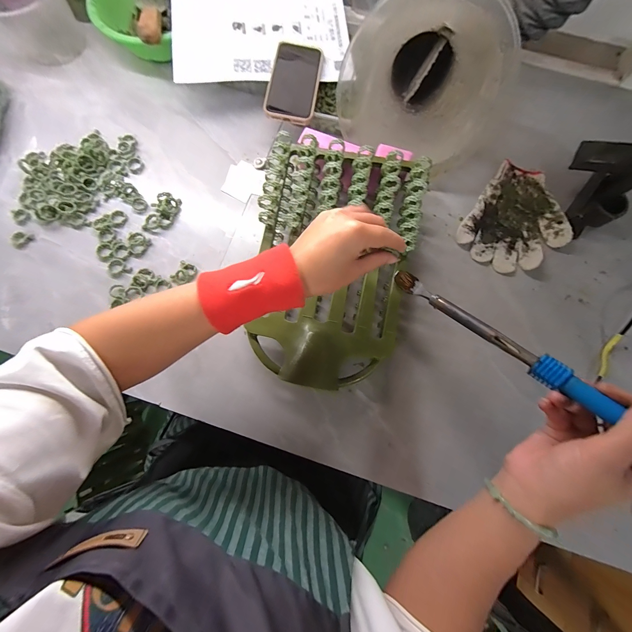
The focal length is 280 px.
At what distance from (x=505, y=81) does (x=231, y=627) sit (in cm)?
58.9

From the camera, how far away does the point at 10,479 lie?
171 millimetres

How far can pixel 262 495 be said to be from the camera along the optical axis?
346 mm

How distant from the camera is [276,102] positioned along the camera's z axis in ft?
1.44

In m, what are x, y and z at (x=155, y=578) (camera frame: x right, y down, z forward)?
(-0.105, 0.171, 0.180)

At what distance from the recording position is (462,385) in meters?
0.39

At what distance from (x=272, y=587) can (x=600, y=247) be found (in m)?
0.65

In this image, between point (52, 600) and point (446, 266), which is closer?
point (52, 600)

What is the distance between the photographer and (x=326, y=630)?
20.9 centimetres

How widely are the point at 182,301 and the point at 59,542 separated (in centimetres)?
20.4

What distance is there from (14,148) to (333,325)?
0.64 metres

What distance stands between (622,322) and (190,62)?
31.00 inches

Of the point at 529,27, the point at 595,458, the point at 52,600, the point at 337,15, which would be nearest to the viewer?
the point at 52,600

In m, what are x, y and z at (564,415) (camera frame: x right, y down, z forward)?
(0.231, 0.092, 0.257)

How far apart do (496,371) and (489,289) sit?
13.2 centimetres

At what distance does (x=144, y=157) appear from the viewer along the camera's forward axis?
1.564ft

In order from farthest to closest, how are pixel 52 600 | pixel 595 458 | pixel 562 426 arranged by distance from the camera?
pixel 562 426 → pixel 595 458 → pixel 52 600

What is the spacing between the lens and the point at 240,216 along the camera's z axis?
459 mm

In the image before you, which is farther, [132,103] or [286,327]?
[132,103]

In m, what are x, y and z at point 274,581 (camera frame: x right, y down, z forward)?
(-0.033, 0.211, 0.219)

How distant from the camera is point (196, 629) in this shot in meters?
0.17

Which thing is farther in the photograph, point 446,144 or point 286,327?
point 446,144

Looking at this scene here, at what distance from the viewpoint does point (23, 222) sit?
447mm
